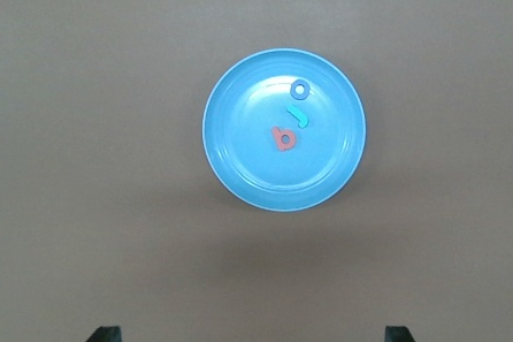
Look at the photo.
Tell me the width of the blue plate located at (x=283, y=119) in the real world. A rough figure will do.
About 20cm across.
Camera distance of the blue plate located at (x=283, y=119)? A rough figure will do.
Depth: 56cm.
